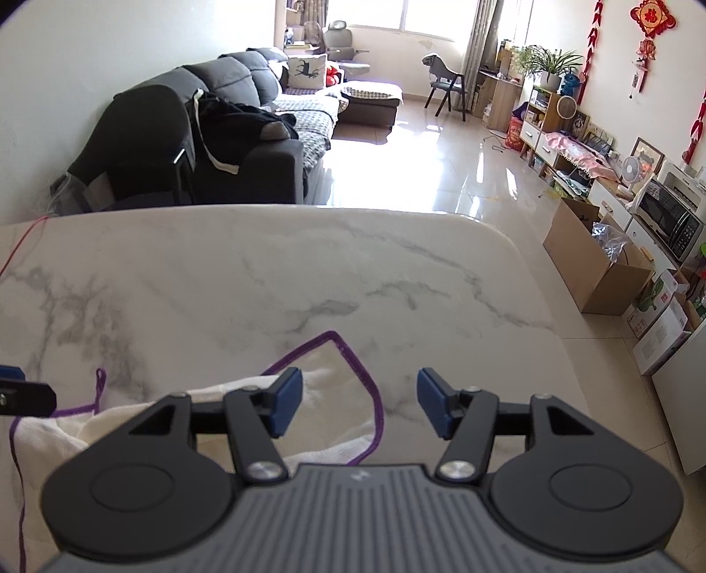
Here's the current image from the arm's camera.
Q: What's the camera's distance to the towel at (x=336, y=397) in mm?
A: 196
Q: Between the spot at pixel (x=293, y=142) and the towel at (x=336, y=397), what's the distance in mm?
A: 1076
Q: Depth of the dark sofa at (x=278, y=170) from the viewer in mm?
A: 997
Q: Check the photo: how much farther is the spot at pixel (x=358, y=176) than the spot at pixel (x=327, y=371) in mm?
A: 1865
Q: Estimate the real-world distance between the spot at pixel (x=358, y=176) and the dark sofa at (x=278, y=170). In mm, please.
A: 1167
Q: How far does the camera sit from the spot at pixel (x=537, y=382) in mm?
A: 230
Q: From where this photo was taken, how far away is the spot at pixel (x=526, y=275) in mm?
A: 323
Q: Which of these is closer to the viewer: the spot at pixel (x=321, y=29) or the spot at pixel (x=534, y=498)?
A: spot at pixel (x=534, y=498)
